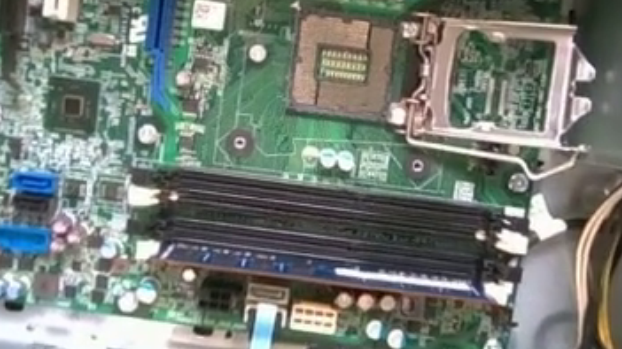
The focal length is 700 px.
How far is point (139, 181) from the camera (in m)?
0.279
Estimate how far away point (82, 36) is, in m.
0.294
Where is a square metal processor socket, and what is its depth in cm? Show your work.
Position in the image: (346, 64)
Endpoints: (294, 61), (391, 70)
Apparent span = √((391 - 294)² + (70 - 61)²) = 97 px
Physical span ≈ 4.1 cm
Distance = focal length × physical span / apparent span = 700 × 4.1 / 97 = 29.6 cm
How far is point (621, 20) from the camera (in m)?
0.254
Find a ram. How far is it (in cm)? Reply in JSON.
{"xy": [325, 259], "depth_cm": 29.2}
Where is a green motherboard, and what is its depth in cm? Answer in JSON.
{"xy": [256, 73], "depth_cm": 29.4}
